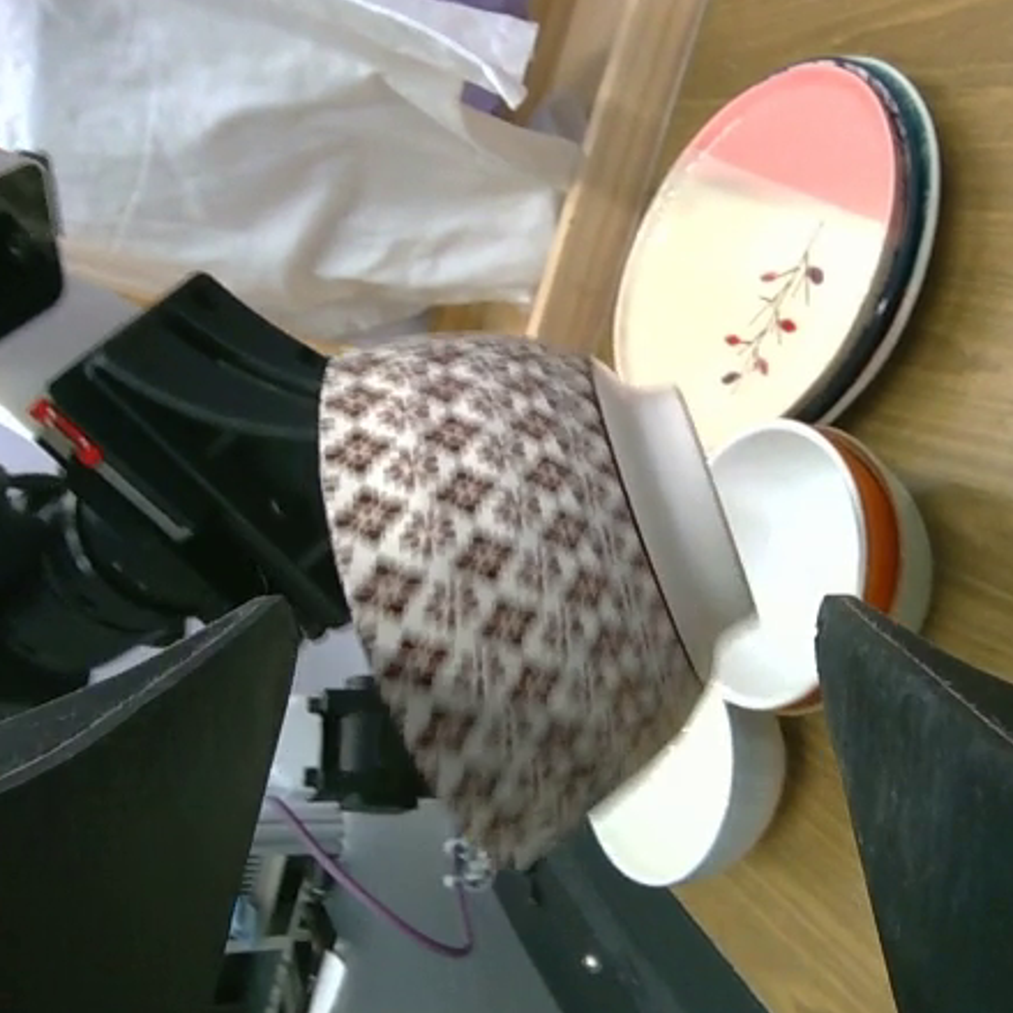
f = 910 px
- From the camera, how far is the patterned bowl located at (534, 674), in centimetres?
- It's about 14.8 cm away.
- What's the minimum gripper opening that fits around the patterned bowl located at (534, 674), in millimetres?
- 50 mm
